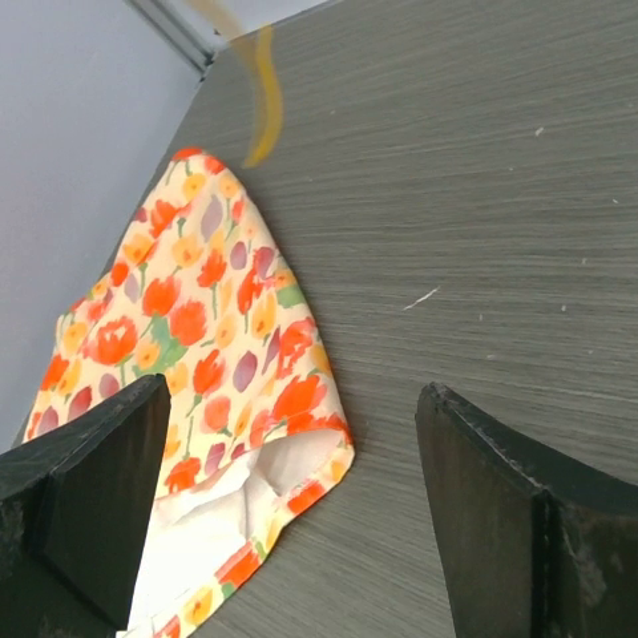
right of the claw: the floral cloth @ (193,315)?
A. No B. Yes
A
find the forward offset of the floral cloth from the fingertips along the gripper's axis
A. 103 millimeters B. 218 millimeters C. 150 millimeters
B
